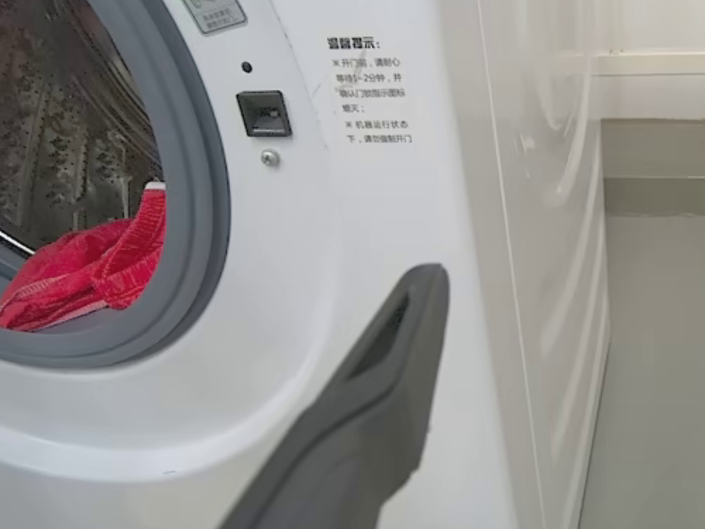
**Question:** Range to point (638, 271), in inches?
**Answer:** around 36 inches

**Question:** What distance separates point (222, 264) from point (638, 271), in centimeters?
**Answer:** around 68 centimeters

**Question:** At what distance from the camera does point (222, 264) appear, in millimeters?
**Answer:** around 403 millimeters

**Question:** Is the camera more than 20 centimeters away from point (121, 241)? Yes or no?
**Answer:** yes

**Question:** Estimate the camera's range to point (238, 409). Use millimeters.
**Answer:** around 456 millimeters

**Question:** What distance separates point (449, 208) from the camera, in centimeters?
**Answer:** around 30 centimeters

